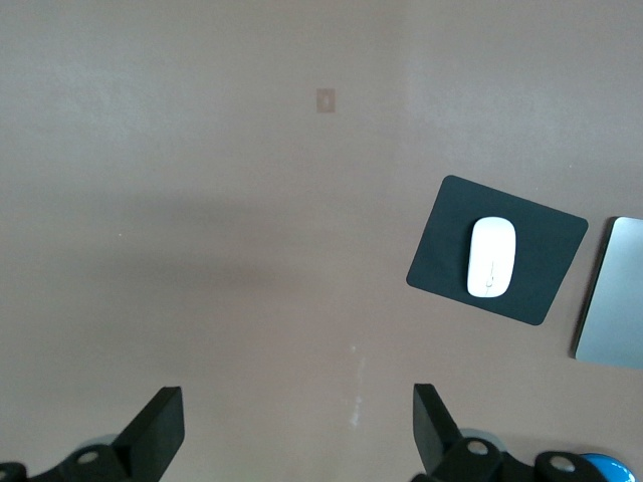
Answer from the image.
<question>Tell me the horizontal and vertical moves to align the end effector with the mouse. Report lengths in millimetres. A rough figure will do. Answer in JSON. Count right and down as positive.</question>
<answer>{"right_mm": 231, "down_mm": -17}</answer>
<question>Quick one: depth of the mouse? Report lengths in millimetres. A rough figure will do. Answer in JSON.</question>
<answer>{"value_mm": 510}</answer>
